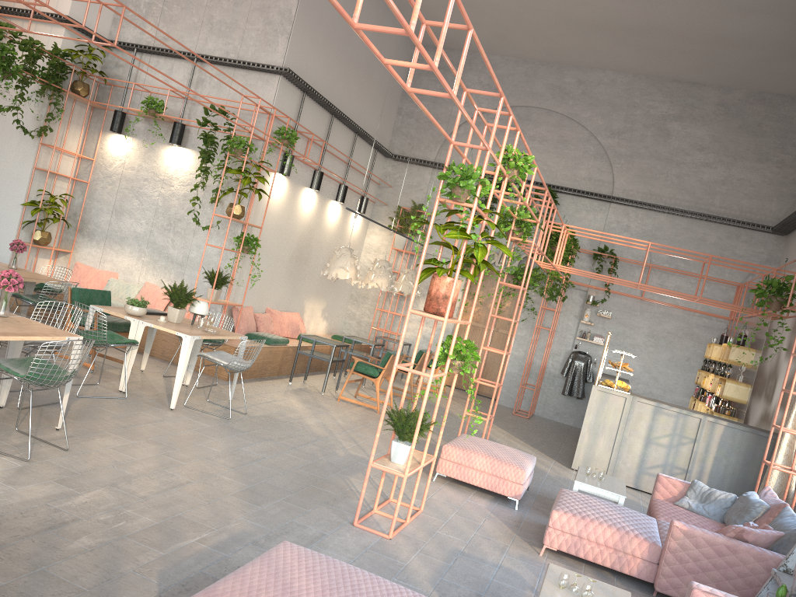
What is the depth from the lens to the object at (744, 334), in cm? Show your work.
Edge pixels: (744, 322), (742, 346)
True size across the line of sight ~ 36.6 cm
Size in the image = sqrt((744 - 742)**2 + (346 - 322)**2) = 24 px
Focal length ~ 690 px
Distance = focal length * true size / size in the image = 690 * 36.6 / 24 = 1052.2 cm
